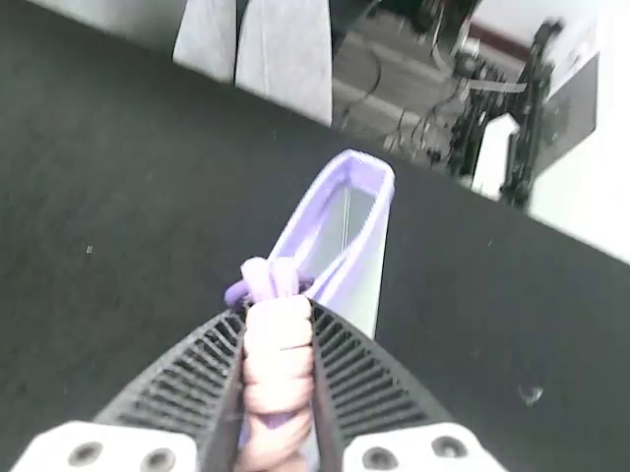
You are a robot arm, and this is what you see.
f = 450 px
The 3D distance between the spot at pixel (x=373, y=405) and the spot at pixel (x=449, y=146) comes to 1.128 metres.
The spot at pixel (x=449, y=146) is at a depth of 1.136 metres.
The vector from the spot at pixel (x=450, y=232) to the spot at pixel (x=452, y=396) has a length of 0.151 metres.
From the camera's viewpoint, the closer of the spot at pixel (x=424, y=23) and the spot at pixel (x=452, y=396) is the spot at pixel (x=452, y=396).
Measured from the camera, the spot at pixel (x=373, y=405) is 0.090 metres away.
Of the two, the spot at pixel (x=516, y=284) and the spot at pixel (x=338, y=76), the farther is the spot at pixel (x=338, y=76).
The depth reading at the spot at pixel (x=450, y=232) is 0.432 metres.
